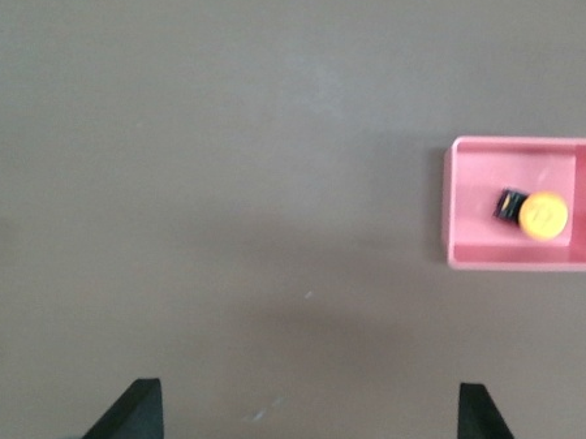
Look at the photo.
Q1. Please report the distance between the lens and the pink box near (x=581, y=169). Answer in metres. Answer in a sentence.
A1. Measured from the camera, the pink box near (x=581, y=169) is 0.475 metres away.

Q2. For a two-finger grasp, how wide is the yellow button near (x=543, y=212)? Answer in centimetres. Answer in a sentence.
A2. A grasp on the yellow button near (x=543, y=212) requires a jaw opening of about 4.0 centimetres.

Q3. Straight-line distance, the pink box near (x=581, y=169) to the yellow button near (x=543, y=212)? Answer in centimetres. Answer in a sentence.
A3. The 3D distance between the pink box near (x=581, y=169) and the yellow button near (x=543, y=212) comes to 10.3 centimetres.

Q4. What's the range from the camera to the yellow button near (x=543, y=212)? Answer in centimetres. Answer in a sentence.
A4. From where the picture was taken, the yellow button near (x=543, y=212) is about 40.5 centimetres away.

